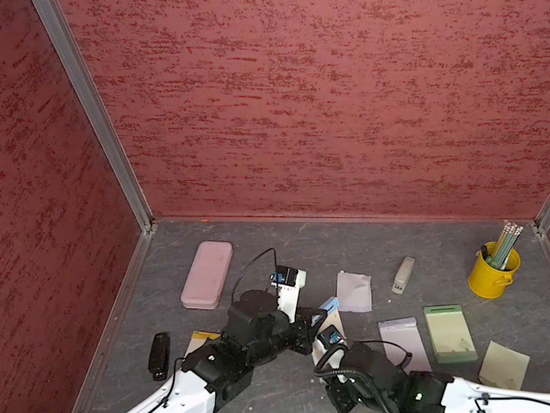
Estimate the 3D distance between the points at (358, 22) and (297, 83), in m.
0.181
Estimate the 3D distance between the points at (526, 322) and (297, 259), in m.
0.607
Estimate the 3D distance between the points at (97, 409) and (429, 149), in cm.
98.2
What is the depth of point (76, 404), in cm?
93.9
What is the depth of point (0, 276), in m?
0.715
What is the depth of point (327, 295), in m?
1.070
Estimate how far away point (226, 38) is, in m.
0.860
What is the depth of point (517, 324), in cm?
102.5
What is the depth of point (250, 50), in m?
0.876
